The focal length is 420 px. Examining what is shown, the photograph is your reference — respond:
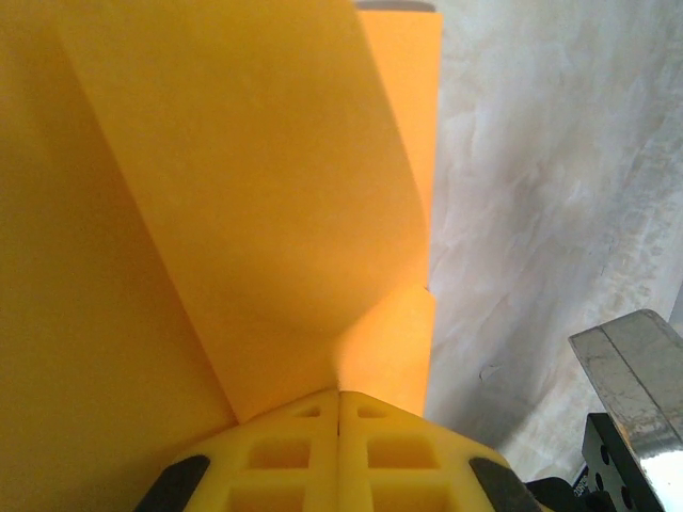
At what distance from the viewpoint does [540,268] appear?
0.156m

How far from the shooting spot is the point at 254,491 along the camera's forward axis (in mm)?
59

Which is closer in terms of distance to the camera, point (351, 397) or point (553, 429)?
point (351, 397)

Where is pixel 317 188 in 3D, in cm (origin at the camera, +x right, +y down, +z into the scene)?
(-0.3, -1.2, 7.1)

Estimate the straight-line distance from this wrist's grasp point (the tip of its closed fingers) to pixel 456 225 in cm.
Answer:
5.4

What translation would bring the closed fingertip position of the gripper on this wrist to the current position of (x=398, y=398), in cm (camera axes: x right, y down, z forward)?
(1.6, 0.2, 1.7)

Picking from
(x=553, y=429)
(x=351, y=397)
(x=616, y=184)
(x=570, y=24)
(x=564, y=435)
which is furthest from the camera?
(x=564, y=435)

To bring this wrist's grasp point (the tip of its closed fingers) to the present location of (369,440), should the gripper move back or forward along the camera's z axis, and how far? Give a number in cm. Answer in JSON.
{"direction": "back", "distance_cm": 2.3}

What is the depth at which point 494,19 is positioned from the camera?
93 mm

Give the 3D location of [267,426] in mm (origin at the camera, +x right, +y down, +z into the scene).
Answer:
(-12, 30, 74)

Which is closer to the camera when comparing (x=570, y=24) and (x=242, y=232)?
(x=242, y=232)

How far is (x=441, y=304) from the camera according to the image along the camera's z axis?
11.4 centimetres

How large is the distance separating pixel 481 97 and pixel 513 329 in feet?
0.302

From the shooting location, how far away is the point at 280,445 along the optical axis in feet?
0.236

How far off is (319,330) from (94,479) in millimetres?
43

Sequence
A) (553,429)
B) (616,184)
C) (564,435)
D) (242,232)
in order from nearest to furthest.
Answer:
(242,232) → (616,184) → (553,429) → (564,435)

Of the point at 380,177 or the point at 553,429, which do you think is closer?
the point at 380,177

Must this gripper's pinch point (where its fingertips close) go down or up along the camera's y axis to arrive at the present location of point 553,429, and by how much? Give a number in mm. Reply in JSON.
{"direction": "down", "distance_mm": 67}

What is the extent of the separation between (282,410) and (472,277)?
0.069 metres

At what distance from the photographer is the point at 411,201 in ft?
0.296

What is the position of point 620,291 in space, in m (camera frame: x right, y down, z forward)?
(0.180, 0.020, 0.261)

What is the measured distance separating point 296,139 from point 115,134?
2.6 cm

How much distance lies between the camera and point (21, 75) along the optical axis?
42mm

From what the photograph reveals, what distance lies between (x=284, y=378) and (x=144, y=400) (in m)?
0.026

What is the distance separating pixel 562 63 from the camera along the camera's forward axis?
0.396ft

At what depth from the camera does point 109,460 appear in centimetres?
6.1

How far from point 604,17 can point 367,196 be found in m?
0.114
